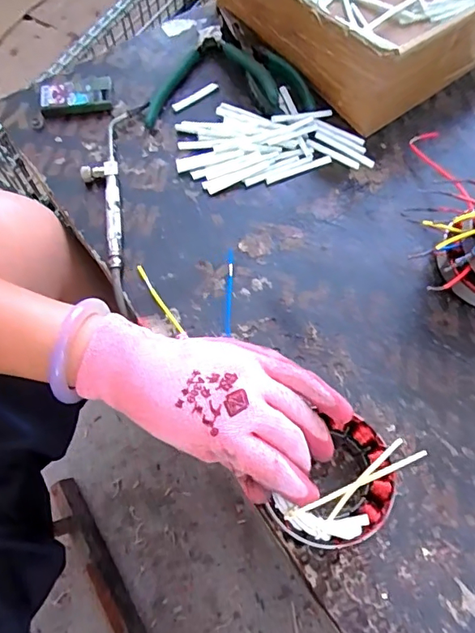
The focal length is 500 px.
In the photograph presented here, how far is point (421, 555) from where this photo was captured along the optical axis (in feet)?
1.081

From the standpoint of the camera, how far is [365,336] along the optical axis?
0.392m

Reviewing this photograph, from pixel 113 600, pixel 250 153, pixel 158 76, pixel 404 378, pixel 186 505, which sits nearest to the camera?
pixel 404 378

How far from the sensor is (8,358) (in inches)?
12.74

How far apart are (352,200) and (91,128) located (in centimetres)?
25.6

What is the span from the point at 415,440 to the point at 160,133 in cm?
34.8

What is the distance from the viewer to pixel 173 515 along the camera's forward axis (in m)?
0.869

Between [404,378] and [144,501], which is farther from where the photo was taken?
[144,501]

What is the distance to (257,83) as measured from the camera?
47.5 centimetres

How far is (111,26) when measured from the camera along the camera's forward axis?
0.840 meters

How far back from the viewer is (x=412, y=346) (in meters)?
0.388

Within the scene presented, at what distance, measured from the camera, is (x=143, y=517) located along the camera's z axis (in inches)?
34.24

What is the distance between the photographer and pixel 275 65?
49.0cm

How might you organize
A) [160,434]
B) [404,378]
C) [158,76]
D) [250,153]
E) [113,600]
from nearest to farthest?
[160,434], [404,378], [250,153], [158,76], [113,600]

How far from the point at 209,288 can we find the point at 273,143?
5.89 inches

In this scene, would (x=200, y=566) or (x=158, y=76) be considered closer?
(x=158, y=76)

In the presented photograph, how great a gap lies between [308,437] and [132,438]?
0.675 m

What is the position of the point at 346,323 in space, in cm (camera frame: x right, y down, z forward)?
(8.7, 0.6, 39.8)

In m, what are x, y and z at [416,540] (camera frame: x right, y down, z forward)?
(0.120, 0.151, 0.334)

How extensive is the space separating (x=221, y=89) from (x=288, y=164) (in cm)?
11.0

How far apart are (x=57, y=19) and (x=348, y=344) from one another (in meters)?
1.348

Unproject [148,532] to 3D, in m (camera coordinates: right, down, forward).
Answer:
(-0.153, 0.374, 0.859)

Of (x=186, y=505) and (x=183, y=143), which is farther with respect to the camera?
(x=186, y=505)
